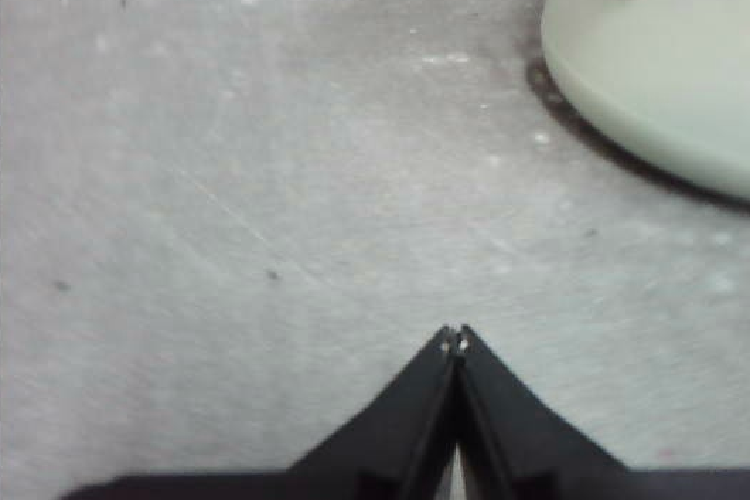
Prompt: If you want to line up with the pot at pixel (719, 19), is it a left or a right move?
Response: right

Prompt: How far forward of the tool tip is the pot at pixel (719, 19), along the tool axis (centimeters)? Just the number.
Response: 16.8

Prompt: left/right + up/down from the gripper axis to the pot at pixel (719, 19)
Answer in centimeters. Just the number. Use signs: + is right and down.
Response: (11.1, -5.5)

